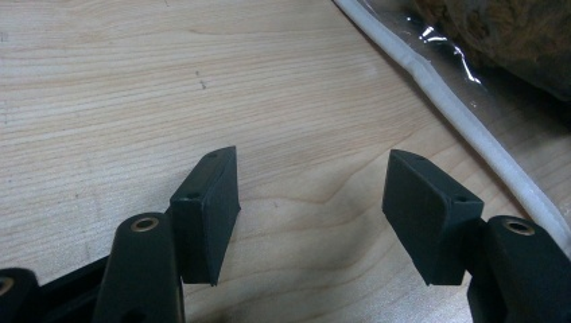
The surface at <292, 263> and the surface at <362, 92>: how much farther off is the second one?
Roughly 4.7 centimeters farther from the camera.
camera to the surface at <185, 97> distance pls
Roughly 12.9 centimeters.
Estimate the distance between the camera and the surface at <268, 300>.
Somewhere near 9.4 centimeters.
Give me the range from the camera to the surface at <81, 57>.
Its depth is about 13.1 centimeters.
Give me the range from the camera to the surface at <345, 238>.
About 10.8 centimeters.
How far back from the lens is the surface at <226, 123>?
I'd say 12.6 centimeters.
